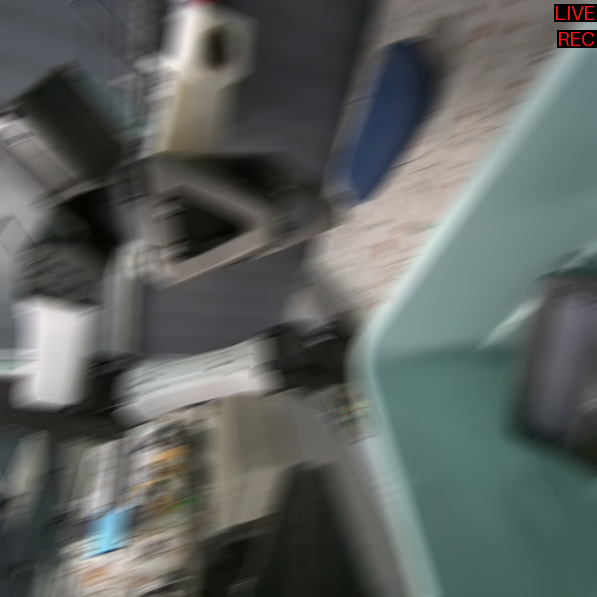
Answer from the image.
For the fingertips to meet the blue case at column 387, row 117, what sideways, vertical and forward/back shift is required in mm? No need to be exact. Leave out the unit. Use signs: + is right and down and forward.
94, -83, 422
